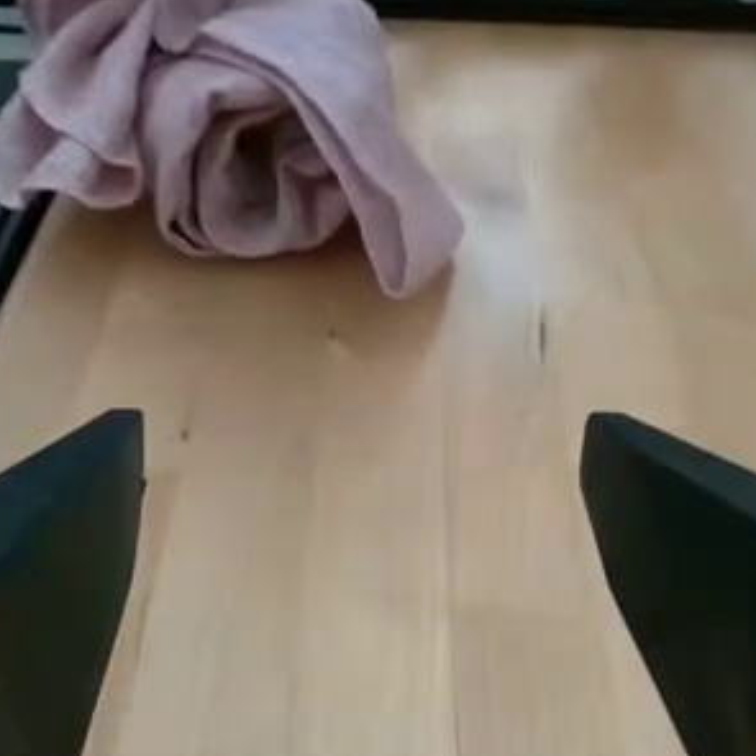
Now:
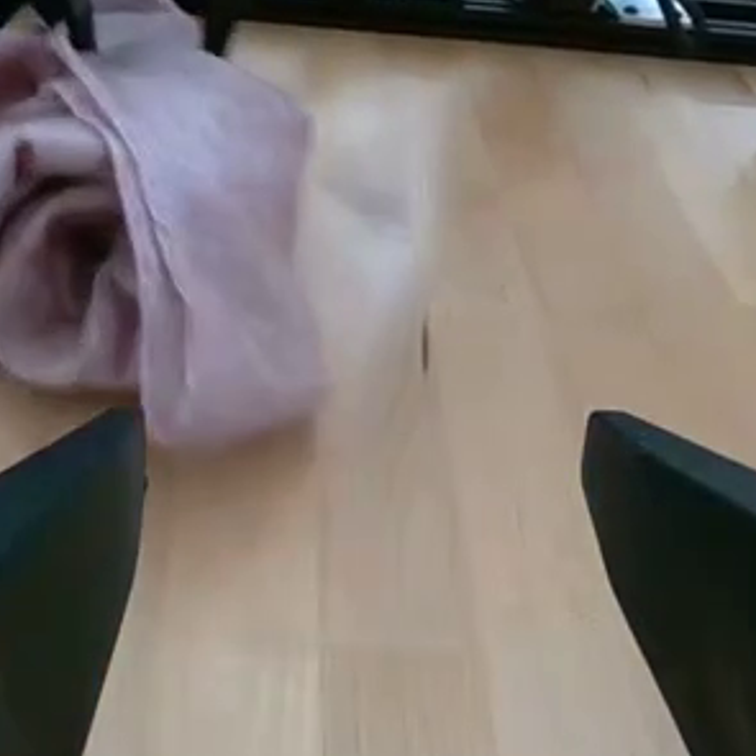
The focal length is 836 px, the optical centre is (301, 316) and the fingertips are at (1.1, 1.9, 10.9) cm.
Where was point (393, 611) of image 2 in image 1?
[516, 574]
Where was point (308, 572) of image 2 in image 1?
[438, 535]
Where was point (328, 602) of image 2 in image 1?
[456, 563]
